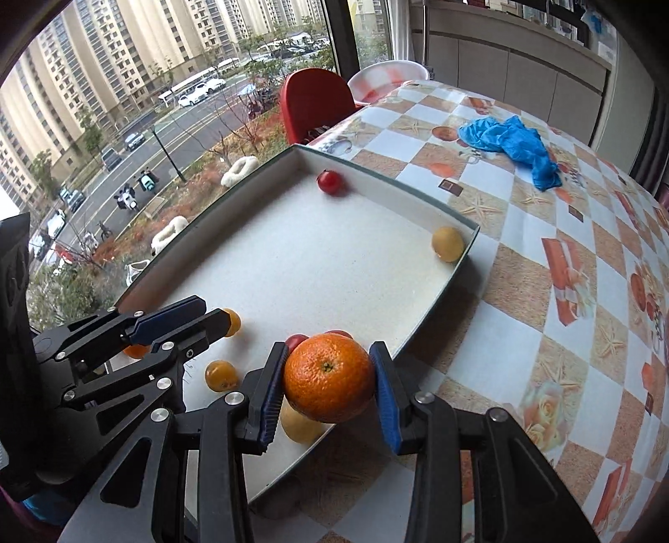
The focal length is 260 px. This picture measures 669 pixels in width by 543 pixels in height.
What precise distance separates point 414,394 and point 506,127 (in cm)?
39.3

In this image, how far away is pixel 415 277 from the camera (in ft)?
0.619

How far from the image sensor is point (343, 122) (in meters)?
0.332

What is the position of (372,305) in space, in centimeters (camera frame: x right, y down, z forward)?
(3.2, 1.4, 18.3)

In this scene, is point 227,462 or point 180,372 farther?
point 180,372

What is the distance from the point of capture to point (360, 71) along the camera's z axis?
0.911 metres

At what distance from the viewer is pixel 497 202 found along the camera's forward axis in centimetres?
21.7

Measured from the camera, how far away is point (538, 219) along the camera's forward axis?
19.8 centimetres

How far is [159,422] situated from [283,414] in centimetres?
8.7

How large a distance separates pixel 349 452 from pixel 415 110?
46.2 cm

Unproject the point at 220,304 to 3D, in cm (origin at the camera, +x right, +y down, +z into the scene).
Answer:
(-9.0, 1.6, 20.2)

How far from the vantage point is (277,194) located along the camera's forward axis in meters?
0.259

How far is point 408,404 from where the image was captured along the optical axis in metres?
0.075

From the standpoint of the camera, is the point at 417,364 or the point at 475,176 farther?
the point at 475,176

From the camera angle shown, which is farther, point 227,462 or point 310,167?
point 310,167

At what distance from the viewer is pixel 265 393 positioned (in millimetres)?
82

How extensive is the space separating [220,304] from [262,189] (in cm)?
13.2
